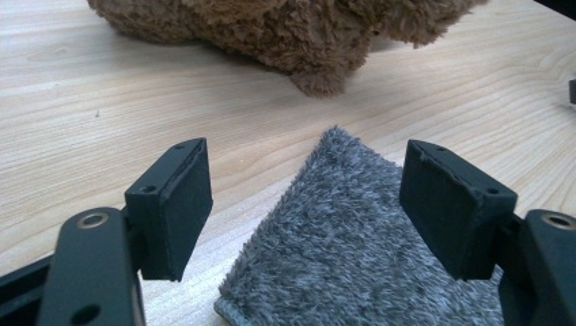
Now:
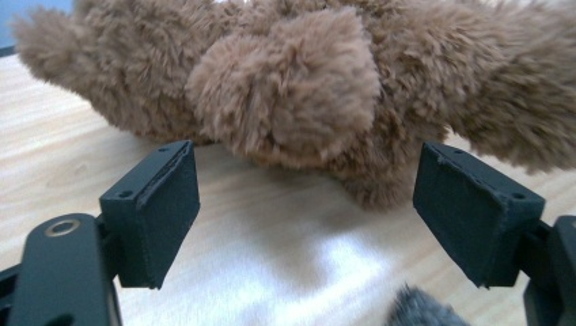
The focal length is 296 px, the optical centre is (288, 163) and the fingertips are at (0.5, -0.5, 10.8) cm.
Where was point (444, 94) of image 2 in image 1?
out of view
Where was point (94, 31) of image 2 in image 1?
out of view
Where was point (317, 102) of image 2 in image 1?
out of view
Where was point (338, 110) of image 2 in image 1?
out of view
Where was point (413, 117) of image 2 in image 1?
[340, 5]
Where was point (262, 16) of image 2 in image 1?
out of view
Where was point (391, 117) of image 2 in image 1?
[324, 0]
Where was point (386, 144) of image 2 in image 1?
[321, 25]
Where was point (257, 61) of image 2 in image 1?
out of view
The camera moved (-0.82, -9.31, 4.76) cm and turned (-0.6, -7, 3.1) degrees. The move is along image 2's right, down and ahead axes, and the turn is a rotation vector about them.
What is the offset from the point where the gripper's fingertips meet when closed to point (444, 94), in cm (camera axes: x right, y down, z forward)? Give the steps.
Same point in image 1: out of view, so can't triangulate
Depth ≈ 13.9 cm
Right of the camera = (x - centre x) * depth / focal length = (444 - 288) * 13.9 / 296 = 7.3 cm
Down from the camera = (y - centre y) * depth / focal length = (94 - 163) * 13.9 / 296 = -3.2 cm
Offset = (right, down, depth) - fingertips = (7.3, -3.2, 13.9) - (0.5, -0.5, 10.8) = (6.8, -2.7, 3.1) cm
Between the fingers? no
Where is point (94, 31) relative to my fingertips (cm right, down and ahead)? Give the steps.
Same point in image 1: out of view, so can't triangulate
Depth ≈ 17.1 cm
Right of the camera = (x - centre x) * depth / focal length = (94 - 288) * 17.1 / 296 = -11.2 cm
Down from the camera = (y - centre y) * depth / focal length = (31 - 163) * 17.1 / 296 = -7.6 cm
Offset = (right, down, depth) - fingertips = (-11.2, -7.6, 17.1) - (0.5, -0.5, 10.8) = (-11.7, -7.1, 6.3) cm
Between the fingers? no
